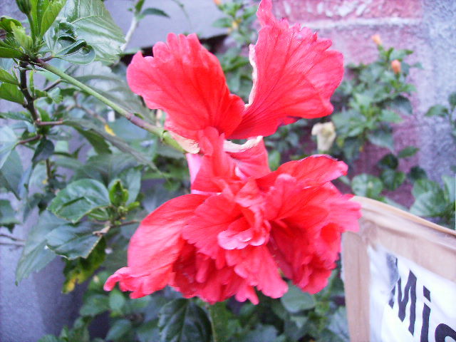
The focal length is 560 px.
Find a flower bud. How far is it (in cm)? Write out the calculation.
Location: (324, 135)
Edge pixels: (324, 122), (324, 150)
Span in pixels = 150 - 122 = 28 px
Actual span ≈ 2.7 cm
Distance = focal length × actual span / span in pixels = 560 × 2.7 / 28 = 54.0 cm
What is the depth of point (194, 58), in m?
0.202
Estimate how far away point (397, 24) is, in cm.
58.3
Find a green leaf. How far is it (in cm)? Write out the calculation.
Location: (112, 140)
Edge pixels: (65, 120), (157, 169)
Span in pixels = √((157 - 65)² + (169 - 120)²) = 104 px
Actual span ≈ 5.8 cm
Distance = focal length × actual span / span in pixels = 560 × 5.8 / 104 = 31.2 cm
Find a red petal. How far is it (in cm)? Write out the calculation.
Location: (185, 86)
Edge pixels: (137, 53), (235, 126)
Span in pixels = √((235 - 137)² + (126 - 53)²) = 122 px
Actual span ≈ 4.5 cm
Distance = focal length × actual span / span in pixels = 560 × 4.5 / 122 = 20.7 cm
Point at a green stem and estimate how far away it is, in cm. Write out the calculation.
Location: (113, 106)
Edge pixels: (36, 60), (183, 150)
Span in pixels = √((183 - 36)² + (150 - 60)²) = 172 px
Actual span ≈ 7.1 cm
Distance = focal length × actual span / span in pixels = 560 × 7.1 / 172 = 23.1 cm
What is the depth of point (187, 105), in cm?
21.1
